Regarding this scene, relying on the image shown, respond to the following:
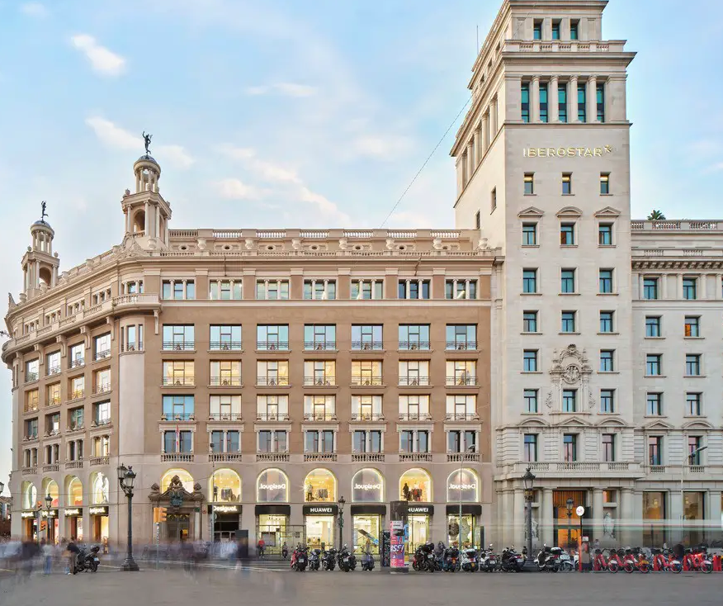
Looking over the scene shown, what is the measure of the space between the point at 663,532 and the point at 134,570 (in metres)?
44.8

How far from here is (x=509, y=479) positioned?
7879 cm

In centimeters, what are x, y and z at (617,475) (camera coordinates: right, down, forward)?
(2054, 1387, 7853)

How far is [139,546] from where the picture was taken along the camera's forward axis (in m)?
76.5

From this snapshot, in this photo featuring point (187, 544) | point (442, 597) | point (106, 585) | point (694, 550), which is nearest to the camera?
point (442, 597)

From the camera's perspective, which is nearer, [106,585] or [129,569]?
[106,585]

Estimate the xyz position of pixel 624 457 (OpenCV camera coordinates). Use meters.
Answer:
(21.35, 12.58, 79.60)

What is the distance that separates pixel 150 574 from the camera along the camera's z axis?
52006mm

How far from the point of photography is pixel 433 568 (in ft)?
188

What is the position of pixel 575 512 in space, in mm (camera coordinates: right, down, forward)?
(17122, 16737, 78309)

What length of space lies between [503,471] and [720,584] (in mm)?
36824

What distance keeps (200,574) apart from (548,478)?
36.0 metres

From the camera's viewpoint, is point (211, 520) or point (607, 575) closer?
point (607, 575)

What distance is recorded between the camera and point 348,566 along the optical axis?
185ft

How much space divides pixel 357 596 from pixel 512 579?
608 inches

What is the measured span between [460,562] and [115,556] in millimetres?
28241

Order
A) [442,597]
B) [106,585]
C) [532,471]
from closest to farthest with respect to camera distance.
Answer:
1. [442,597]
2. [106,585]
3. [532,471]

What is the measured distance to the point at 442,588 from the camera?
40.5 meters

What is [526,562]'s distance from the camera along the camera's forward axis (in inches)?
2306

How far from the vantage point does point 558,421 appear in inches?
3145

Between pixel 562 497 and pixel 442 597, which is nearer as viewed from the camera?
pixel 442 597

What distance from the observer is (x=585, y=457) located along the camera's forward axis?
3125 inches

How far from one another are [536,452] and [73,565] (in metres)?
40.4
